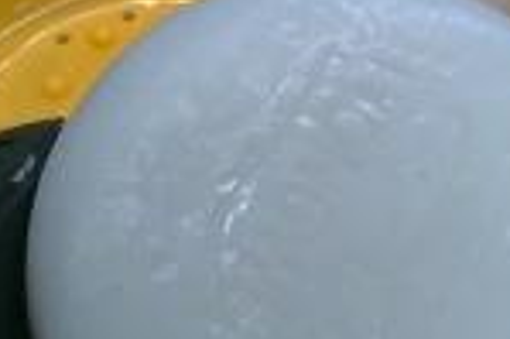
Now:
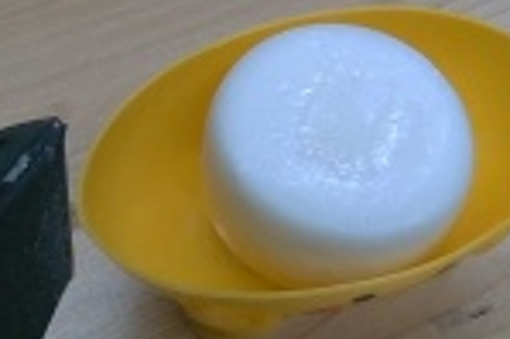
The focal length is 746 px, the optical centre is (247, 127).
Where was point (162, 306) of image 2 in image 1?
out of view
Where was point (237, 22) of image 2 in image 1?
out of view
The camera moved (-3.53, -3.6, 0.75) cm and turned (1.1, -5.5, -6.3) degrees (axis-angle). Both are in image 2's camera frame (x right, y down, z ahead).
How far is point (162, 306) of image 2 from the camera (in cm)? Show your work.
Same point in image 1: out of view, so can't triangulate
Estimated depth ≈ 21.2 cm
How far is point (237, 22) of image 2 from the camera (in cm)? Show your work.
Same point in image 1: out of view, so can't triangulate
Estimated depth ≈ 27.2 cm
